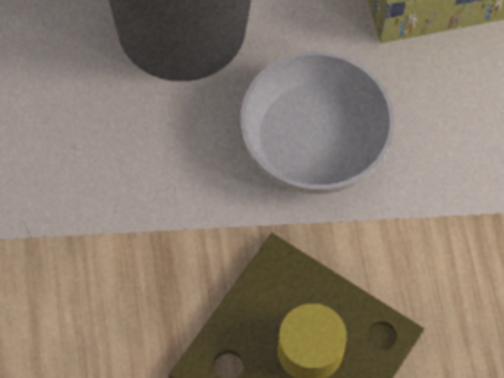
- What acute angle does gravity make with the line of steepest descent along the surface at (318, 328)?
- 90 degrees.
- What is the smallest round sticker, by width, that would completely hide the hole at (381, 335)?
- 17 mm.
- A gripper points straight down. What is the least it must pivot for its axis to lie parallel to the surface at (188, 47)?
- 3 degrees.
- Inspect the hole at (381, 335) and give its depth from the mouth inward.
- 4 mm.
